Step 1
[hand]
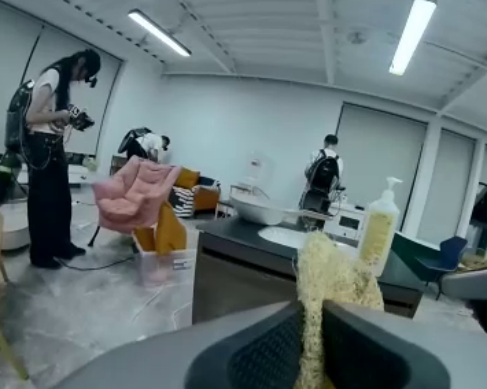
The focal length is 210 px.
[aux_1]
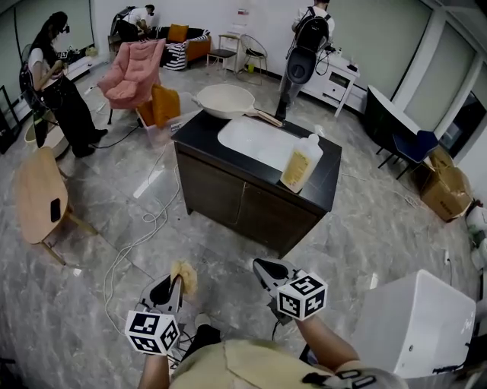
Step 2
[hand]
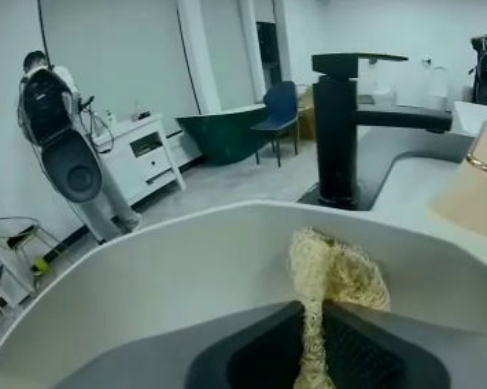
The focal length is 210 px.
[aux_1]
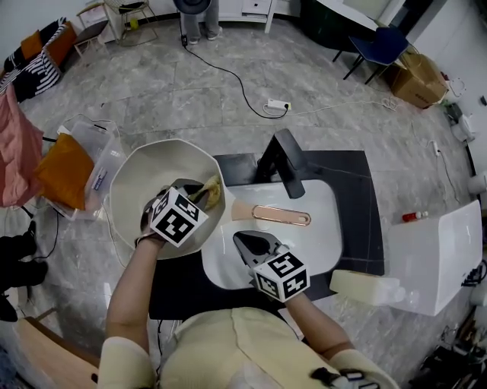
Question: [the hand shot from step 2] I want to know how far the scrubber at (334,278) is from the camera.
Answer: 0.09 meters

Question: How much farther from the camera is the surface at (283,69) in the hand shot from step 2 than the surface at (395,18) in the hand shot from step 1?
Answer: 2.20 meters

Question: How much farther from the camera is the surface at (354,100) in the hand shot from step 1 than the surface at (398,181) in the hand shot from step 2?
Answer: 2.78 meters

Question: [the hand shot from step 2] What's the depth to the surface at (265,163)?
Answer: 2.32 meters

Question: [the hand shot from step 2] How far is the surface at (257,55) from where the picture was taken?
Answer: 2.95 meters

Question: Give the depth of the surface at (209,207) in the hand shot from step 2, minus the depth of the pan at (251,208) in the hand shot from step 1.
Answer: 0.94 meters

